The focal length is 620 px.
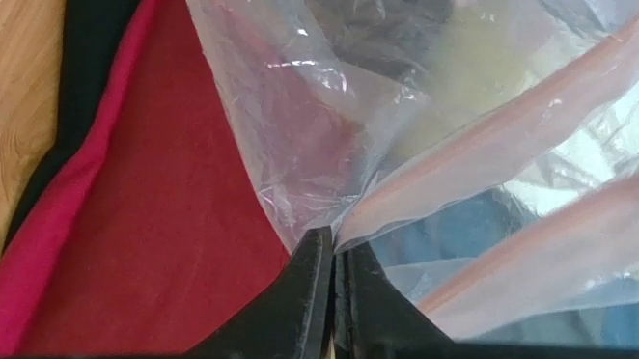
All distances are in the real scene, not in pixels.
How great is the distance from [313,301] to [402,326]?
1.7 cm

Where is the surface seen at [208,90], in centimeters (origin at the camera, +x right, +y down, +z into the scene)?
(-5.9, -4.8, 33.4)

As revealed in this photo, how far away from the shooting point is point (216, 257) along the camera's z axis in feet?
1.190

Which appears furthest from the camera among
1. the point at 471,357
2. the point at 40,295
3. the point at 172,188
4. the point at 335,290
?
the point at 172,188

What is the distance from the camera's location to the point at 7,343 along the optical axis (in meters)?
0.270

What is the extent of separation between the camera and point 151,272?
0.311 meters

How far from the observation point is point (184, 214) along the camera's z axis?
331 millimetres

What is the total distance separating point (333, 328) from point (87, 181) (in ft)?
0.734

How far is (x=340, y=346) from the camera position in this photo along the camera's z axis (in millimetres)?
84

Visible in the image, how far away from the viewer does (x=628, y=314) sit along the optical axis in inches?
23.44

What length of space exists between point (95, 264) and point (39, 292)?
0.087 ft

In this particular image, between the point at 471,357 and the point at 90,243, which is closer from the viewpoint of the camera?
the point at 471,357

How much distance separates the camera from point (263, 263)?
1.322 ft

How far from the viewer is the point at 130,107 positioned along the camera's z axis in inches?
11.67

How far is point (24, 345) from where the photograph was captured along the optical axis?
0.273 m

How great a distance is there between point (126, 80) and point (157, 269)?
0.095 meters

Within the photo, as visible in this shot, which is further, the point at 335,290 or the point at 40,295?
the point at 40,295

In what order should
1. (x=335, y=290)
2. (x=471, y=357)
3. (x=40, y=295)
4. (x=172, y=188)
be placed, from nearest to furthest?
(x=471, y=357) → (x=335, y=290) → (x=40, y=295) → (x=172, y=188)

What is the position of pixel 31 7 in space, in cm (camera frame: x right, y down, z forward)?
(-13.1, -7.9, 28.4)

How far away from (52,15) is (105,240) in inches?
4.31

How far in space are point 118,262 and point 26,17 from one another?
119mm

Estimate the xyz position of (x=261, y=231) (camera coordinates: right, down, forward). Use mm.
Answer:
(-37, 33, 400)

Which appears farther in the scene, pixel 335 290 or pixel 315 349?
pixel 335 290
